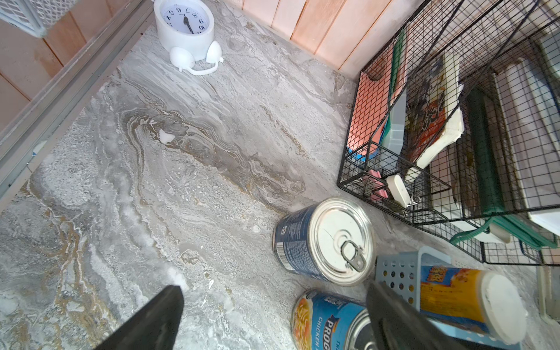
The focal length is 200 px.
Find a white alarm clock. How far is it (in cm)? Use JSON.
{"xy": [183, 17], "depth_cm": 31.2}
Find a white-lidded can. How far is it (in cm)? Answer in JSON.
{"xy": [323, 241], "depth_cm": 20.1}
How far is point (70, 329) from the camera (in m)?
0.195
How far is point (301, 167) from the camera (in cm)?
34.4
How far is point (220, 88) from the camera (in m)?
0.332
